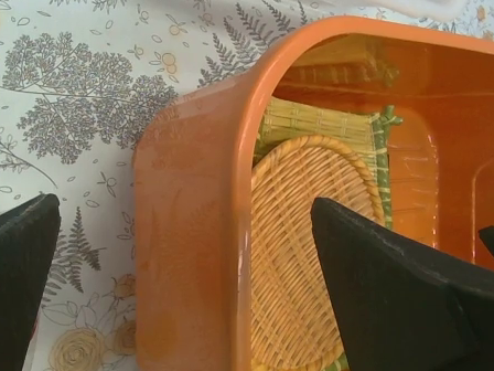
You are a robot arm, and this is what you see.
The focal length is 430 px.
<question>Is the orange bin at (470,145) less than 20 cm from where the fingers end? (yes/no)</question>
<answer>No.</answer>
